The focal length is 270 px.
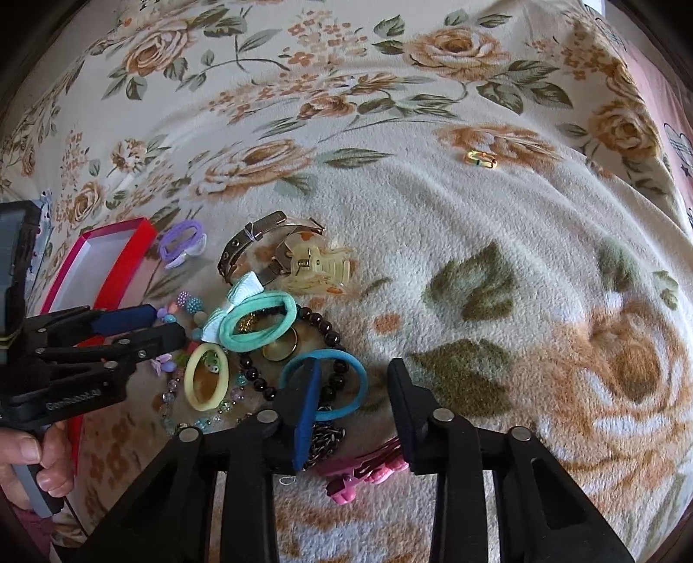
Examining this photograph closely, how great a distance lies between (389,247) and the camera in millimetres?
161

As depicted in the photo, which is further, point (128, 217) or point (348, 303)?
point (128, 217)

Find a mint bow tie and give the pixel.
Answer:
(260, 321)

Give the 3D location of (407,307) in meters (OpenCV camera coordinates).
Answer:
(0.030, 0.006, 0.138)

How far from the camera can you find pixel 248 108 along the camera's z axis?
0.358 meters

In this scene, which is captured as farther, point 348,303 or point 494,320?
point 348,303

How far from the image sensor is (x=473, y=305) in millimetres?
132

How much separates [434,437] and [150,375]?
18.2cm

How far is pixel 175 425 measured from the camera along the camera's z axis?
0.388 feet

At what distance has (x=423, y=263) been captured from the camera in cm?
15.2

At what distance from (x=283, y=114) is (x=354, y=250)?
31.0 centimetres

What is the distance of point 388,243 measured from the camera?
164 millimetres

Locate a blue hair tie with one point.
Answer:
(344, 357)

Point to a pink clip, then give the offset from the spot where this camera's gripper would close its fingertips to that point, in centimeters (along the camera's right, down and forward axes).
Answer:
(359, 472), offset (0.2, 3.4, -3.9)

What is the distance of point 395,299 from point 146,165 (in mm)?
567

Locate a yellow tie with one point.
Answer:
(205, 377)

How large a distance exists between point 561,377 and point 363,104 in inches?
15.14

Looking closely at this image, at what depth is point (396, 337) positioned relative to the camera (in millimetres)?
130

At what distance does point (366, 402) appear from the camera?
4.55 inches

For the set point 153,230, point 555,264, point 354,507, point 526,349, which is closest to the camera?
point 354,507

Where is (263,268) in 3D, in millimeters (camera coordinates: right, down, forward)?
(-61, -20, 177)
